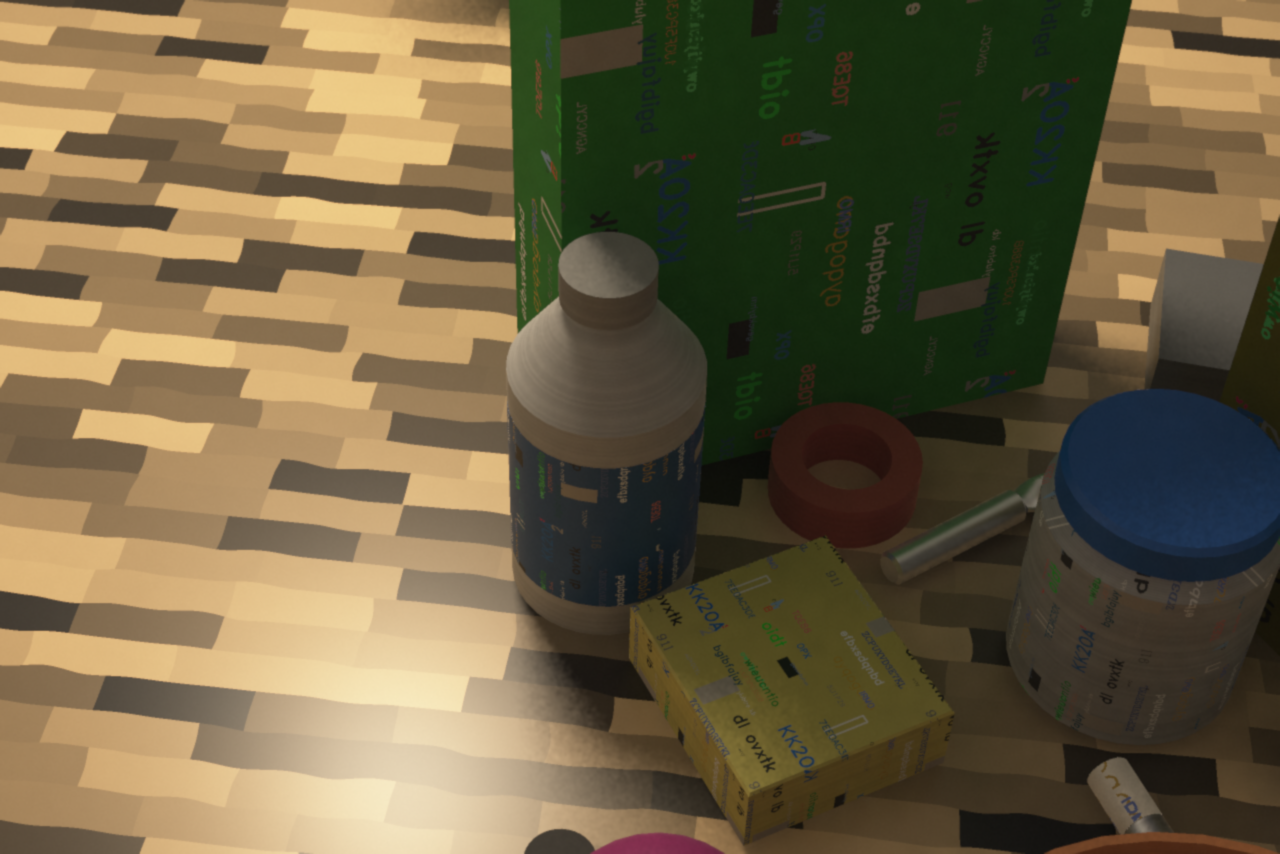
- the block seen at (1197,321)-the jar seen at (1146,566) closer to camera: The jar
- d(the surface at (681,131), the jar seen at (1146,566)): 19 cm
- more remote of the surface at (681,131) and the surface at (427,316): The surface at (427,316)
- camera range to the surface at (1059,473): 62 cm
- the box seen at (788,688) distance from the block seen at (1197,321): 24 cm
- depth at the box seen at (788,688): 64 cm
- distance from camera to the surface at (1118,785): 64 cm
